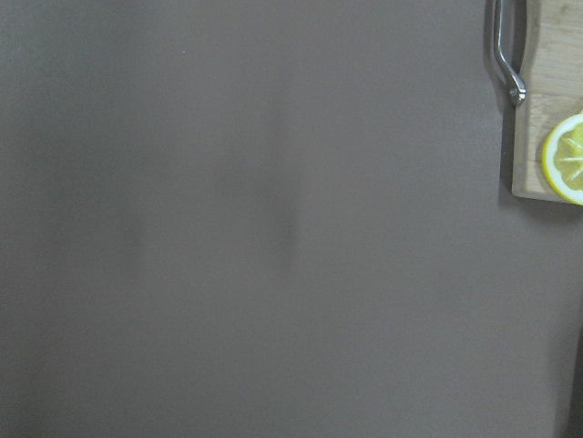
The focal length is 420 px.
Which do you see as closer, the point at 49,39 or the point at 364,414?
the point at 364,414

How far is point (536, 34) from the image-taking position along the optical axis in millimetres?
275

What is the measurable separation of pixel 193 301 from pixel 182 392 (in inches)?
2.16

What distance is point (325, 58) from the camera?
0.933 ft

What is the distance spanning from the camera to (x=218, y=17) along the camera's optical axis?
28.6 centimetres

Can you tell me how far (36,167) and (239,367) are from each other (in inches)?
7.10

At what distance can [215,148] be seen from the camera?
27.5 cm

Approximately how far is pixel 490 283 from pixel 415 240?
0.055 meters

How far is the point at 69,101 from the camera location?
0.276 meters

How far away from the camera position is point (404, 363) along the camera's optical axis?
263 mm

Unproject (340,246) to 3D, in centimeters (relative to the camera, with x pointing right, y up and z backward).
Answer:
(3.1, -1.6, -27.0)

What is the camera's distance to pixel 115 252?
0.266m

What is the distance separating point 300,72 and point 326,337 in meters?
0.173

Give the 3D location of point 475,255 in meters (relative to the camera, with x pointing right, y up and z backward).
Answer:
(0.118, -0.022, -0.272)

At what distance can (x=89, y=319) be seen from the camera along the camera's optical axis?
0.856 feet

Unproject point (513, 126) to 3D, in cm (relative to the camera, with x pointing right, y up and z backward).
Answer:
(14.8, 6.3, -28.2)

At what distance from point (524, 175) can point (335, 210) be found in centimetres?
11.9

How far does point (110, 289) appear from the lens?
0.864 feet

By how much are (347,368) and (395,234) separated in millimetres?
89
